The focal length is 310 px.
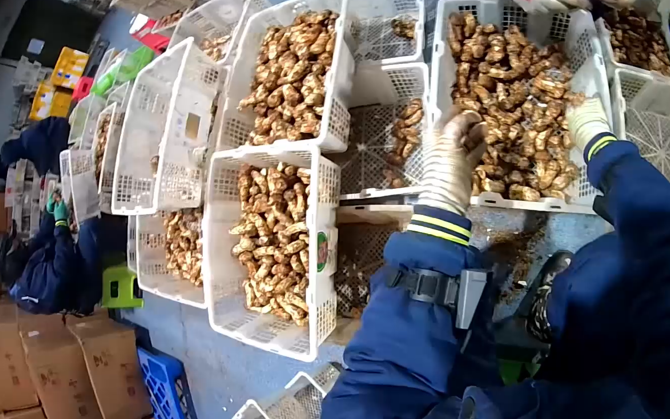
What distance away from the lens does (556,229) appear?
0.69 meters

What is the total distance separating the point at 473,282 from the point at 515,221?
0.56 meters

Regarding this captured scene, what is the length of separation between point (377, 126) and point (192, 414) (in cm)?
179.1

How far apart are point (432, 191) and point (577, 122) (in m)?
0.34

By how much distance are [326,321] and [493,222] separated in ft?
1.70

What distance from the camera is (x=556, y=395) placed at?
21.0 cm

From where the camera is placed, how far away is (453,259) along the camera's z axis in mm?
308

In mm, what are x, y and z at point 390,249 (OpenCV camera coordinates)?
(63, 46, 346)

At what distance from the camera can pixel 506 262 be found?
2.425 ft

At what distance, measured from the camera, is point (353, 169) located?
960mm

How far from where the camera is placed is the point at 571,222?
0.66 metres

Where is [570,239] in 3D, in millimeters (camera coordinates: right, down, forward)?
(637, 72, 659)

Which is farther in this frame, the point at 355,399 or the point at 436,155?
the point at 436,155

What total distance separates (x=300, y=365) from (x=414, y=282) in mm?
884

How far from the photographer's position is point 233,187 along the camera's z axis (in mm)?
849

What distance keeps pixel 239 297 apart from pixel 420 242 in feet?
2.25

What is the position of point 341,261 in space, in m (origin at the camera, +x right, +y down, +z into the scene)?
(0.020, 0.159, 0.954)

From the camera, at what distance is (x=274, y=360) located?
110.4cm

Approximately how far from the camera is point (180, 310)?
4.591ft
